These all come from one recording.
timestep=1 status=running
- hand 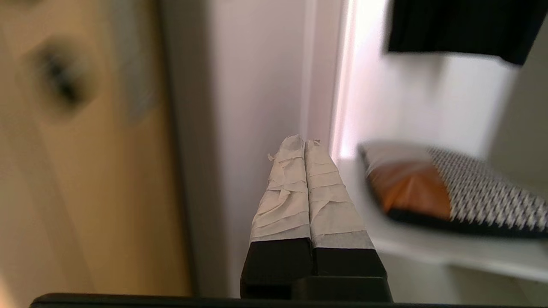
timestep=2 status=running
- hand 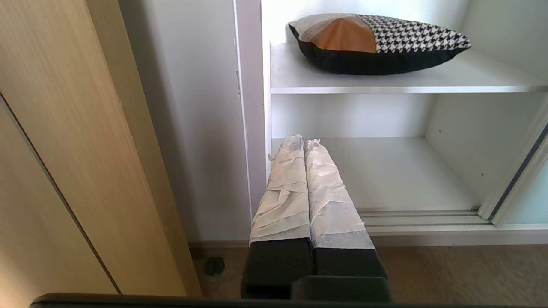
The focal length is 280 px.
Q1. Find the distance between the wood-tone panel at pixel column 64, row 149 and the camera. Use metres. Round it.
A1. 0.31 m.

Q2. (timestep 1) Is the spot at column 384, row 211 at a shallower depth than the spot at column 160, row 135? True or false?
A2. False.

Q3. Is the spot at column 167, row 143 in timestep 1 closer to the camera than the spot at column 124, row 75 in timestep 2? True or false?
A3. False.

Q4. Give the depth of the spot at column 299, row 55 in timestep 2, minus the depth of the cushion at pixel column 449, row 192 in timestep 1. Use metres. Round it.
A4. 0.25 m.

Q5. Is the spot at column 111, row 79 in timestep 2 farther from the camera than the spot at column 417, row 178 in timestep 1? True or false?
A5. False.

